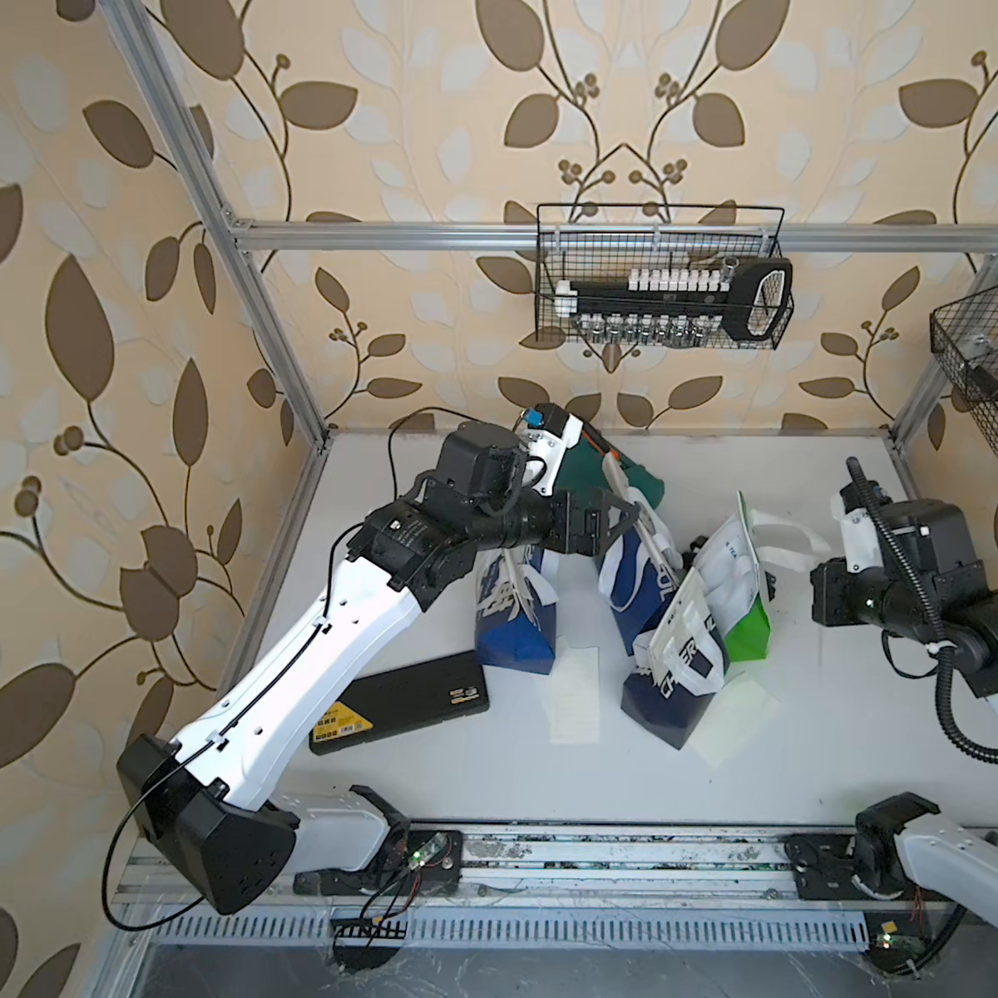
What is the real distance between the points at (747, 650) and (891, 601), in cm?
38.4
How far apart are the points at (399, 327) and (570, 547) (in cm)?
66.1
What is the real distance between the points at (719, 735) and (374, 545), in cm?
60.1
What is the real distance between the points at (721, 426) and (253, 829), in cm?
104.3
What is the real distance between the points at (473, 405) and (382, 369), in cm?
18.2
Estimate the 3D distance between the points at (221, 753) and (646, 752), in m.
0.587
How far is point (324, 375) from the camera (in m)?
1.163
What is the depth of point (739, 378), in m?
1.159
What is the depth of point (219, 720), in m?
0.416
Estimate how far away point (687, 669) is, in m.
0.765
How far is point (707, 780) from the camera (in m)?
0.826
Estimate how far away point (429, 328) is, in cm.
107.9
